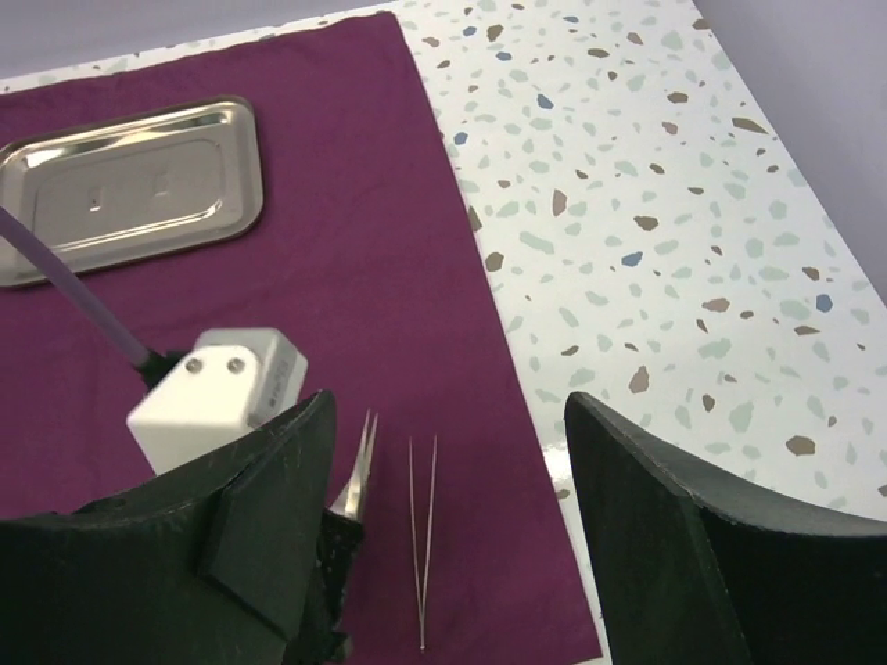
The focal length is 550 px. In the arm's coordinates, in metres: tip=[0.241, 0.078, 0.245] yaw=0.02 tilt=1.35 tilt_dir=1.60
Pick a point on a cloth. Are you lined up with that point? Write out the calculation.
Cloth: pixel (358, 262)
Going straight down, the gripper lands at: (478, 528)
Gap right in the picture ≈ -0.092 m
Gap up in the picture ≈ 0.204 m
Picture right, in the arm's axes = (cos(yaw), sin(yaw)) = (cos(0.02), sin(0.02)) = (1.000, 0.020)
Picture up, in the arm's axes = (-sin(yaw), cos(yaw)) = (-0.020, 1.000)
Move = gap right * picture right + gap up * picture up = -0.092 * (1.000, 0.020) + 0.204 * (-0.020, 1.000) = (-0.096, 0.202) m
Goal = tip + move = (0.241, 0.078) + (-0.096, 0.202) = (0.145, 0.280) m
Distance to move = sqrt((-0.096)^2 + 0.202^2) = 0.224 m
Lined up (within 0.02 m)? 0.224 >= 0.02, so no
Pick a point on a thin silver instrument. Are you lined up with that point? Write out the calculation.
Thin silver instrument: pixel (420, 585)
Going straight down, the gripper lands at: (478, 528)
Gap right in the picture ≈ -0.037 m
Gap up in the picture ≈ -0.034 m
Picture right, in the arm's axes = (cos(yaw), sin(yaw)) = (cos(0.02), sin(0.02)) = (1.000, 0.020)
Picture up, in the arm's axes = (-sin(yaw), cos(yaw)) = (-0.020, 1.000)
Move = gap right * picture right + gap up * picture up = -0.037 * (1.000, 0.020) + (-0.034) * (-0.020, 1.000) = (-0.036, -0.035) m
Goal = tip + move = (0.241, 0.078) + (-0.036, -0.035) = (0.205, 0.043) m
Distance to move = sqrt((-0.036)^2 + (-0.035)^2) = 0.050 m
Lined up (within 0.02 m)? 0.050 >= 0.02, so no
